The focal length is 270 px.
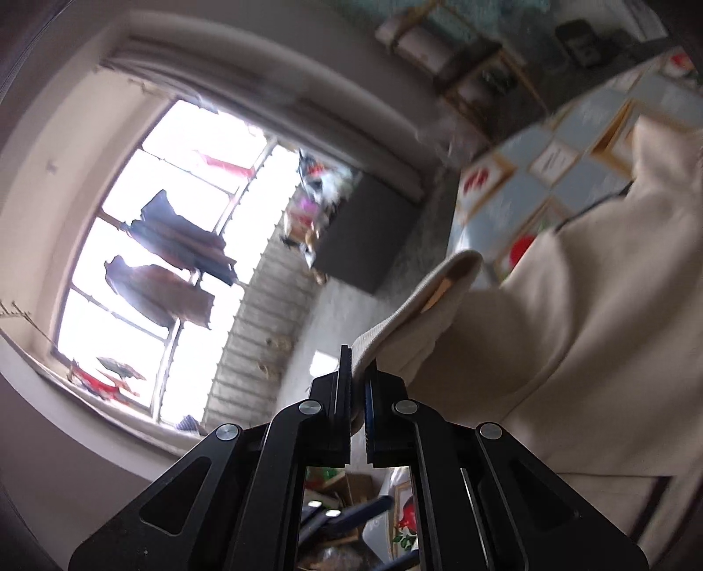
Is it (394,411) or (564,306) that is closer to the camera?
(394,411)

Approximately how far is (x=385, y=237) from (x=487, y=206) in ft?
3.59

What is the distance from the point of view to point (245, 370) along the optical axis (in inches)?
80.57

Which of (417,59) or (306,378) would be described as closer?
(417,59)

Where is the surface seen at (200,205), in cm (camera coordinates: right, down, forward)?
(-128.1, -68.5, 186.7)

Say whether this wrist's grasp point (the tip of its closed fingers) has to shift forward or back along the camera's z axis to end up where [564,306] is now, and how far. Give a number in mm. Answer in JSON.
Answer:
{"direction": "forward", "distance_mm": 36}

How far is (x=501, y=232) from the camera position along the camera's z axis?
0.28 meters

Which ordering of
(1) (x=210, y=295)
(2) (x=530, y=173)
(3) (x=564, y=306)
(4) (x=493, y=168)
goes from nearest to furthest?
(3) (x=564, y=306) → (2) (x=530, y=173) → (4) (x=493, y=168) → (1) (x=210, y=295)

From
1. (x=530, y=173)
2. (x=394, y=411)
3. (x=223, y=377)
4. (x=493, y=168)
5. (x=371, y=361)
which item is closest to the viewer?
(x=394, y=411)

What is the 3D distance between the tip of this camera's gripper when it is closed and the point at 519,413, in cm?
13.5

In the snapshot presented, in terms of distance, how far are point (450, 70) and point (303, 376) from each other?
197.5cm

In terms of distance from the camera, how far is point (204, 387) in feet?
6.27

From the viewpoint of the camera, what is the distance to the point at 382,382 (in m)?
0.09

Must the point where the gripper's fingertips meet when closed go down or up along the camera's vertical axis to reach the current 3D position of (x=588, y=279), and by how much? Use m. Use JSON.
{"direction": "up", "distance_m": 0.045}

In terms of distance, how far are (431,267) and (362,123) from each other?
0.89 meters

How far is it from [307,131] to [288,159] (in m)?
1.02

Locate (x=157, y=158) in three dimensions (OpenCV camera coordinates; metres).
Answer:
(-1.733, -1.140, 1.665)

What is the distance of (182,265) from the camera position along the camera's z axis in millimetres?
1534

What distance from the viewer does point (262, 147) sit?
200.8 centimetres

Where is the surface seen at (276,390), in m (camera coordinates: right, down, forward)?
(-0.706, 0.868, 2.156)

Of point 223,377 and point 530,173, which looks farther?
point 223,377

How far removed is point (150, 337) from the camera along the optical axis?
1.71m

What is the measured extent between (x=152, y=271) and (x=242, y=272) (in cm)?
73.8

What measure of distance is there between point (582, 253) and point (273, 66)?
5.159 ft

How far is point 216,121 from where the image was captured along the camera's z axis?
183.8cm

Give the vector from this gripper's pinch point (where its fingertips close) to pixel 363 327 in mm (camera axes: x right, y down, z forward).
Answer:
(27, 155, 1274)

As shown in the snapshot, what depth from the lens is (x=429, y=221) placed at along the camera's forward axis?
129.1 centimetres
